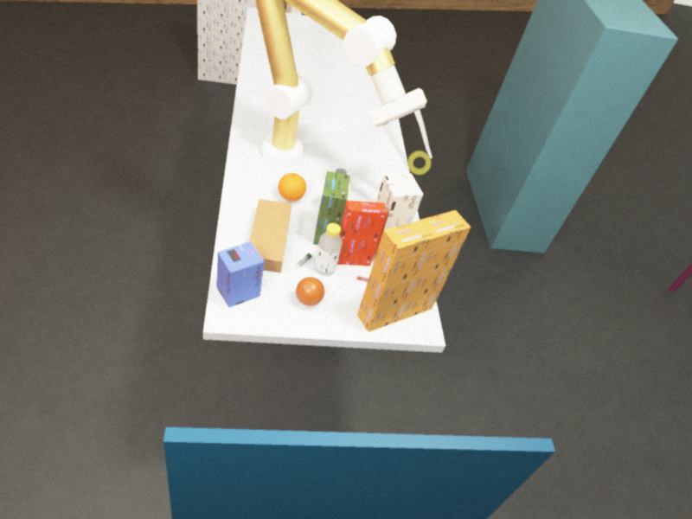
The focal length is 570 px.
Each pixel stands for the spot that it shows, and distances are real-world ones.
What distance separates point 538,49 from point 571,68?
0.308 meters

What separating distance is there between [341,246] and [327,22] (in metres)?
0.515

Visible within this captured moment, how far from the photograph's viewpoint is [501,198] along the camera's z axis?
2558 mm

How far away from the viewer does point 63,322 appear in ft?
6.486

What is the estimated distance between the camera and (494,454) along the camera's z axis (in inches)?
32.63

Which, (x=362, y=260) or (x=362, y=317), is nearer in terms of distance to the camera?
(x=362, y=317)

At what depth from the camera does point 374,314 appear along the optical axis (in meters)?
1.222

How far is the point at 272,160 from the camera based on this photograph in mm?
1606

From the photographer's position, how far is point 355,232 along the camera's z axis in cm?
131.5

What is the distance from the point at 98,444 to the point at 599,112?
6.696ft

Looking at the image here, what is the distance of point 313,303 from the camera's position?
1.258m

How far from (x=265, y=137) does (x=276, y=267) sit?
0.477 meters

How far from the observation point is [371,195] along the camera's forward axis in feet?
5.230

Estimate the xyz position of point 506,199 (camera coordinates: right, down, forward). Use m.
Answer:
(0.700, -0.262, 2.505)

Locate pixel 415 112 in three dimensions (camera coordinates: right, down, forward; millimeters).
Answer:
(166, -351, 1365)

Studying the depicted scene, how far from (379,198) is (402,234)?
0.876ft

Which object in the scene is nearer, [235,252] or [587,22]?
[235,252]

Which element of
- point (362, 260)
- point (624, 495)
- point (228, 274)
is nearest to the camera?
point (228, 274)

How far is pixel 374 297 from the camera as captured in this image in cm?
120.5

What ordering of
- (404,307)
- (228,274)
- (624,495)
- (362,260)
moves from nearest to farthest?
(228,274) < (404,307) < (362,260) < (624,495)

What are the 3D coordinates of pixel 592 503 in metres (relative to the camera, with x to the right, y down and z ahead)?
(0.806, 0.798, 1.874)

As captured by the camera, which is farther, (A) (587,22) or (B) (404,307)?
(A) (587,22)

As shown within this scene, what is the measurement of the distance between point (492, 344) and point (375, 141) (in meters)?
0.973
